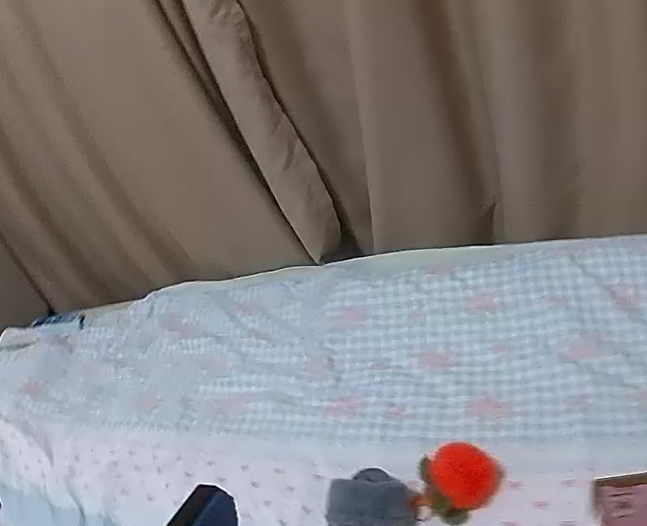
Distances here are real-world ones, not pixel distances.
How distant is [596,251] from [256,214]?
0.621 meters

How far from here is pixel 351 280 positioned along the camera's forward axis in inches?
33.58

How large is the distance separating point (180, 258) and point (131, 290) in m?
0.251

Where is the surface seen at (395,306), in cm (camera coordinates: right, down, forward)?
(10.9, 6.5, 75.3)

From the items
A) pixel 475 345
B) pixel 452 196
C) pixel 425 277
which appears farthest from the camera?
pixel 452 196

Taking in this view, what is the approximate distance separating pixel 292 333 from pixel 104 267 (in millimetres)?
726

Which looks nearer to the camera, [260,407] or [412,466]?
[412,466]

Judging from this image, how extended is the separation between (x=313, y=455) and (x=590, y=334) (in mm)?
388

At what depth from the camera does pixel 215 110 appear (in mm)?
873

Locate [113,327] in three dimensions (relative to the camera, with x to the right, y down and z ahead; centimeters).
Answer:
(-49.4, 12.8, 108.9)

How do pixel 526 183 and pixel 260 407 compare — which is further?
pixel 526 183

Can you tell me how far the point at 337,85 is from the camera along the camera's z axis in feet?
2.750

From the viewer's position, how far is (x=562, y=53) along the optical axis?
670mm

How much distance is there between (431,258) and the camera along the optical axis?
827 millimetres

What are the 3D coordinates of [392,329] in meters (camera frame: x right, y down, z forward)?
(0.100, 0.098, 0.724)

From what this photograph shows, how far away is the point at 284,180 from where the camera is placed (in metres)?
0.899

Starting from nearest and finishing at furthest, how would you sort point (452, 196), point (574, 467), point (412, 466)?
point (574, 467) → point (412, 466) → point (452, 196)

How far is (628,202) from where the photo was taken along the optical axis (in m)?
0.745

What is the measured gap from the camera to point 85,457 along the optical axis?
769 millimetres

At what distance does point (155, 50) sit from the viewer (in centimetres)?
81.7

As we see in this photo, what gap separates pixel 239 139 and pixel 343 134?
19.0 cm

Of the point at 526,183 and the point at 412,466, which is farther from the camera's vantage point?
the point at 526,183

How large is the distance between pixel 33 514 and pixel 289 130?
2.658 ft
